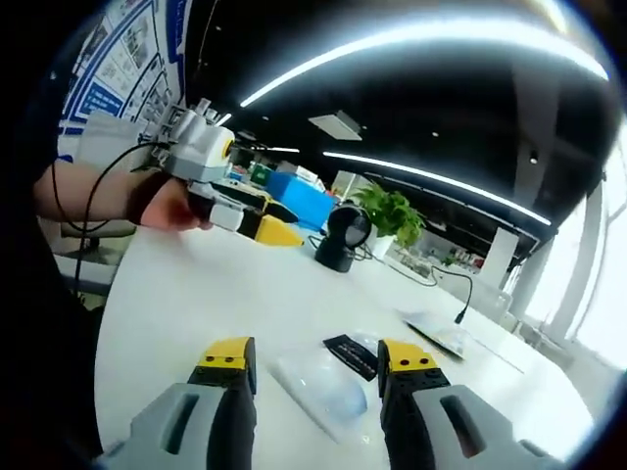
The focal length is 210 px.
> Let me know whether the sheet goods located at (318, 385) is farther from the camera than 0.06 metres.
Yep
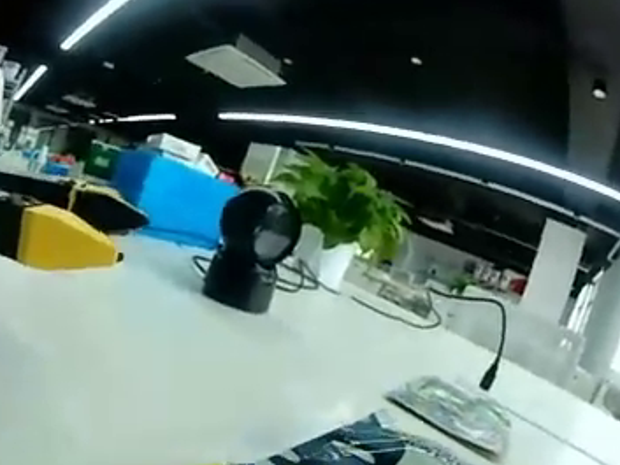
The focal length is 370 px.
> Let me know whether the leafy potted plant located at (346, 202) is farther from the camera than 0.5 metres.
Yep
